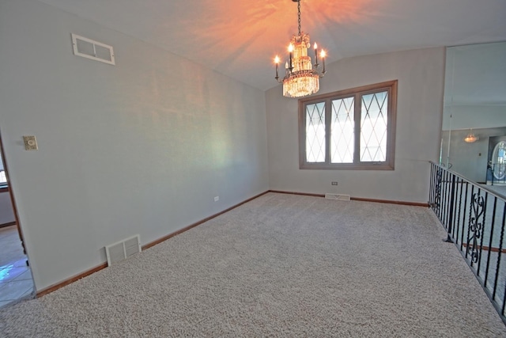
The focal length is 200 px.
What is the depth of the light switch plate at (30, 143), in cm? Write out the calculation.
Endpoints: (23, 143), (37, 143)
Physical size ≈ 12.0 cm
Size in the image = 37 - 23 = 14 px
Distance from the camera = focal length * physical size / size in the image = 200 * 12.0 / 14 = 171.4 cm
